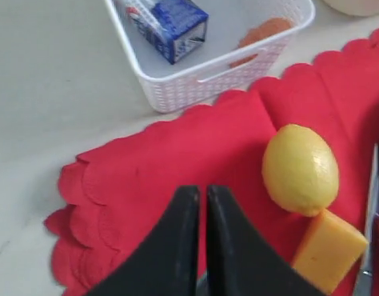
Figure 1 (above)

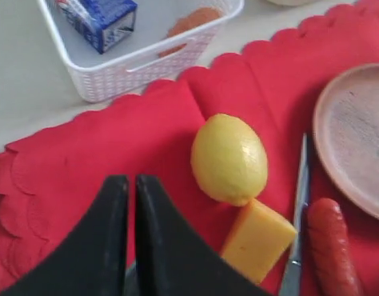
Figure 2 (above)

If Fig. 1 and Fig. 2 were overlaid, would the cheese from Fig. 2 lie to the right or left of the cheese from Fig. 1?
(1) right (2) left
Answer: (2)
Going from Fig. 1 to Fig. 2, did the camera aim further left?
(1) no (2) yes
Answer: (1)
